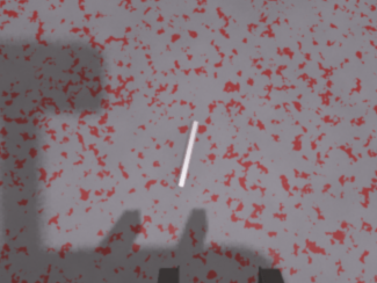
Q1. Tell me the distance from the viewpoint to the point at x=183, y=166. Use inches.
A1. 9.3 in.

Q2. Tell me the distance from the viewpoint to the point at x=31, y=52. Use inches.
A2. 9.5 in.

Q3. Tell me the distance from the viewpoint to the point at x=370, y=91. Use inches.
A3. 10.2 in.

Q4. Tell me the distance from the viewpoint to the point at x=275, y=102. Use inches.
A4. 9.9 in.

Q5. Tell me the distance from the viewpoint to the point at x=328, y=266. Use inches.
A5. 9.4 in.

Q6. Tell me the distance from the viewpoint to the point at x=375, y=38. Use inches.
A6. 10.5 in.

